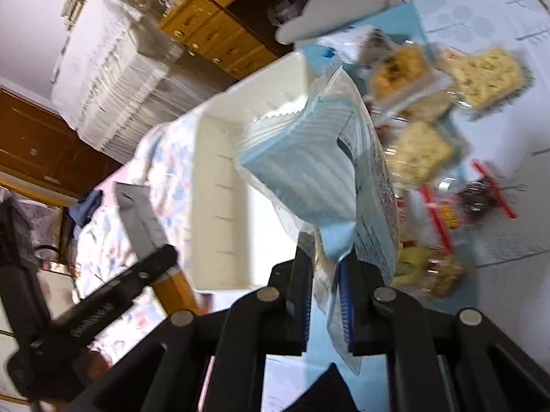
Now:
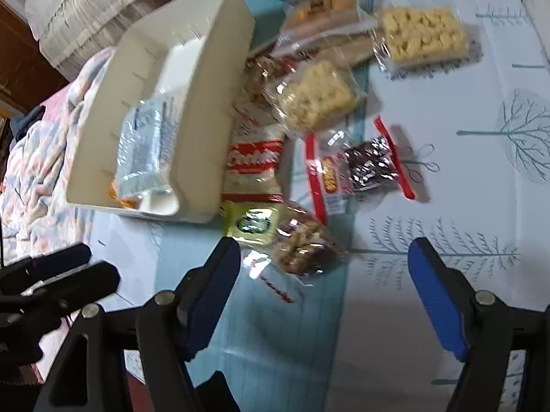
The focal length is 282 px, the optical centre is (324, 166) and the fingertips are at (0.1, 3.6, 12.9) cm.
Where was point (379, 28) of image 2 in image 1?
[454, 83]
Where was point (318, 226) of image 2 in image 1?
[453, 257]
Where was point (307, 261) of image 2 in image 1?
[452, 286]
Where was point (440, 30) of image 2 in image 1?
[499, 70]
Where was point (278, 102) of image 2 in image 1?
[389, 165]
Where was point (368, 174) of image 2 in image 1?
[479, 207]
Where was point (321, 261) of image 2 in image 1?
[459, 283]
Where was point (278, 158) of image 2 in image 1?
[405, 211]
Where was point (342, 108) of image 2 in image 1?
[444, 159]
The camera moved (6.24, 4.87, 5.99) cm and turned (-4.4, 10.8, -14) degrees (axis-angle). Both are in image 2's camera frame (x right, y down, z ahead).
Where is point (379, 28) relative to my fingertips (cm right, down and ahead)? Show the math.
In image 1: (454, 83)
Lens distortion: too large to triangulate
Depth ~ 25.4 cm
Right of the camera ~ 5.5 cm
Down from the camera ~ -13.9 cm
From the fingertips = (right, down, depth) - fingertips = (5.5, -13.9, 25.4) - (0.1, 3.6, 12.9) = (5.4, -17.5, 12.5) cm
Would the fingertips close on that exact spot? no
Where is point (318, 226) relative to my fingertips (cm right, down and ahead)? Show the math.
In image 1: (453, 257)
Lens distortion: too large to triangulate
Depth ~ 21.7 cm
Right of the camera = (x - centre x) * depth / focal length = (318 - 324) * 21.7 / 282 = -0.5 cm
Down from the camera = (y - centre y) * depth / focal length = (226 - 166) * 21.7 / 282 = 4.6 cm
From the fingertips = (right, down, depth) - fingertips = (-0.5, 4.6, 21.7) - (0.1, 3.6, 12.9) = (-0.6, 1.0, 8.8) cm
Would the fingertips close on that exact spot? no
